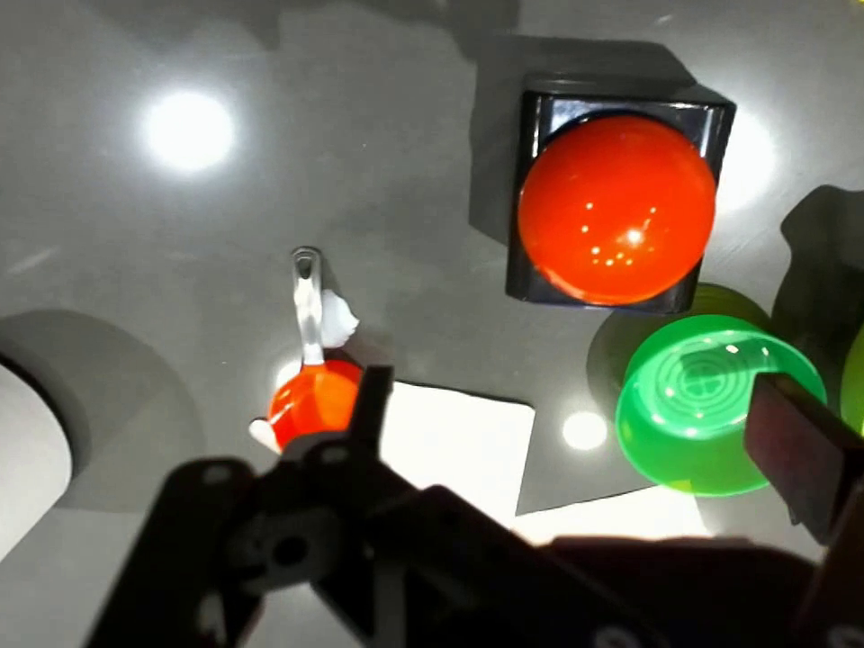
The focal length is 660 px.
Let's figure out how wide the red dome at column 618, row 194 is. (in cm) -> 8.6 centimeters
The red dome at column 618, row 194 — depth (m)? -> 0.279 meters
